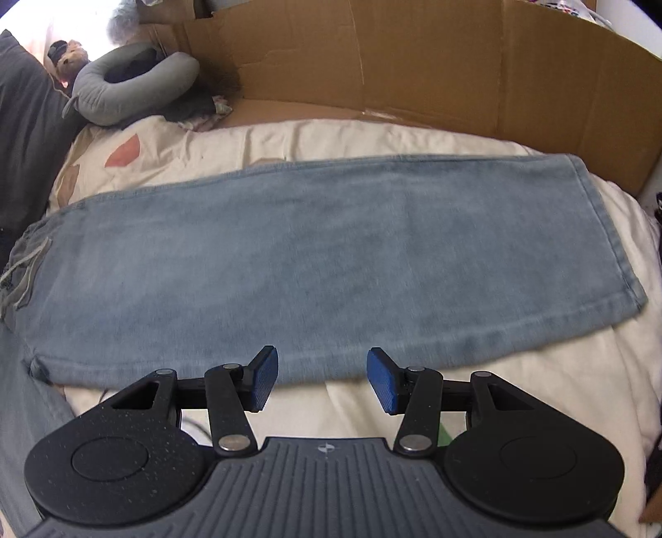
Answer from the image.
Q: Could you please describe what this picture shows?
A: A black two-fingered gripper is in front of a bed where blue denim trousers lie on a cream sheet, with a grey neck pillow, a dark cushion and a large piece of cardboard behind.
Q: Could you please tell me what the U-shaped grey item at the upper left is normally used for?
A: Supporting the neck while resting
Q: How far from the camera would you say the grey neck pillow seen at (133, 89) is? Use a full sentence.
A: Along the camera's viewing axis, the grey neck pillow seen at (133, 89) is 38.7 cm out.
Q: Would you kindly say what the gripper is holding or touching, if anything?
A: The gripper's jaws are open and there is nothing held between them.
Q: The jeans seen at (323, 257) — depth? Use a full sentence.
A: The camera is separated from the jeans seen at (323, 257) by 26.0 cm.
